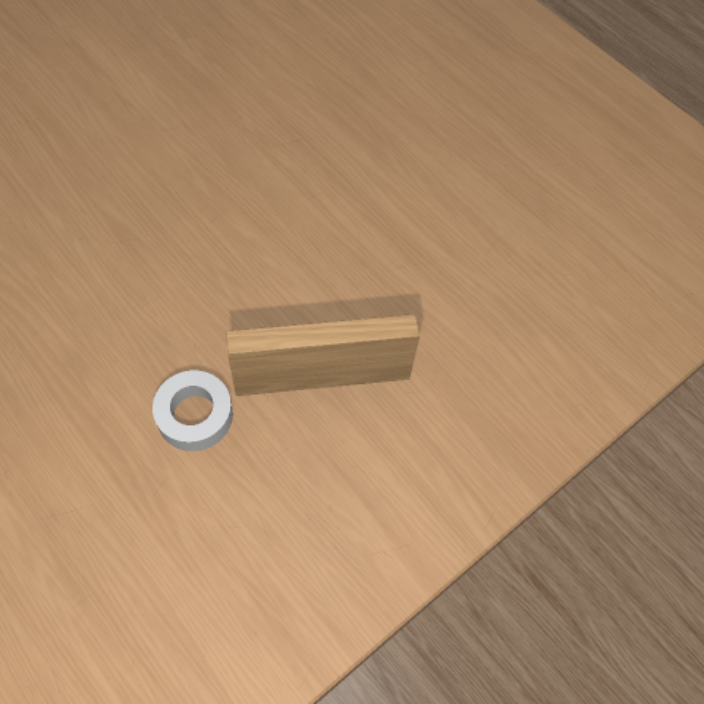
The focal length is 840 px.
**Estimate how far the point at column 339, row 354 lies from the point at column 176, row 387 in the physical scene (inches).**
roughly 5 inches

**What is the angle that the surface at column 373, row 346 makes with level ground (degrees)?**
roughly 89°

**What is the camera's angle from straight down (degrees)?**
roughly 27°

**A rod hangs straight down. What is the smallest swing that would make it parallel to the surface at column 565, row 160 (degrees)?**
roughly 90°

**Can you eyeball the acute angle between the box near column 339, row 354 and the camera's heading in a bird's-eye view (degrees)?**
roughly 78°

